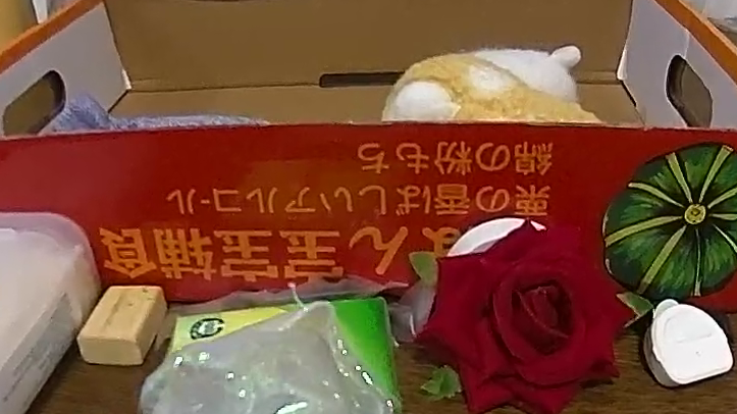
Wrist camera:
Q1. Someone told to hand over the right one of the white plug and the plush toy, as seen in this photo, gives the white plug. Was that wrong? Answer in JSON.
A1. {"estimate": "no"}

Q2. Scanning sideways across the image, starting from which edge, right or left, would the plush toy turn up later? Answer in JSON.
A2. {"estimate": "left"}

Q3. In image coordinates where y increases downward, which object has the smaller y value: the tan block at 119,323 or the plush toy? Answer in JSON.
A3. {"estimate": "the plush toy"}

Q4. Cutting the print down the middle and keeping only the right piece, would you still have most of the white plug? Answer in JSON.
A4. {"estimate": "yes"}

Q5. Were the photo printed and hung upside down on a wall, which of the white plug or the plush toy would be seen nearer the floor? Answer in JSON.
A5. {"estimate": "the plush toy"}

